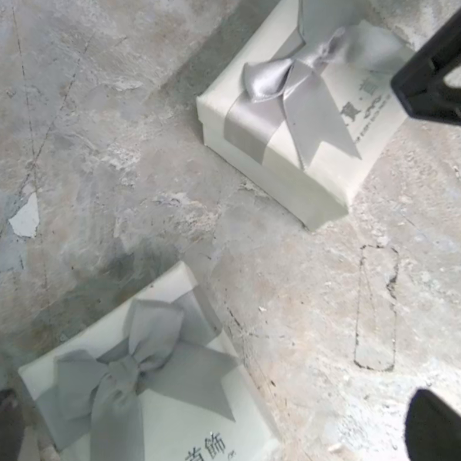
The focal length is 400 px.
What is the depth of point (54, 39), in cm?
23.1
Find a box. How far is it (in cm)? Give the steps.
Location: (191, 448)
Endpoints: (61, 458), (237, 358)
Size in the image = √((237 - 61)² + (458 - 358)²) = 202 px
True size ≈ 7.1 cm
Distance from the camera = focal length × true size / size in the image = 400 × 7.1 / 202 = 14.1 cm
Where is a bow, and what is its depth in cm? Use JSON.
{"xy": [168, 366], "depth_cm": 14.8}
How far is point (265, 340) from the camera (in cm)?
18.8
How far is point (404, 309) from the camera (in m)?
0.19
